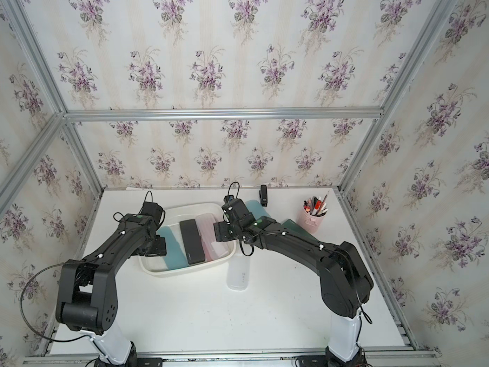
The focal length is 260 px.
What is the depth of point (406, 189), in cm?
89.5
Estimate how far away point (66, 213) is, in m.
1.00
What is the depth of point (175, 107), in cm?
97.5
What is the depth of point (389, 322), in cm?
85.4
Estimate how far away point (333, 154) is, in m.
1.14
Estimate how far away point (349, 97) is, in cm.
95.4
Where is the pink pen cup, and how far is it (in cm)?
(314, 209), 101.1 cm
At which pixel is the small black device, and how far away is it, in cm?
(263, 193), 118.4 cm
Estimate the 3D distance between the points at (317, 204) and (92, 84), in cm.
93.3
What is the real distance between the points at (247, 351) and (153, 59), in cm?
99.0
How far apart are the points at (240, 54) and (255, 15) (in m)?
0.11
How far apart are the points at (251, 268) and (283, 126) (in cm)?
58.5
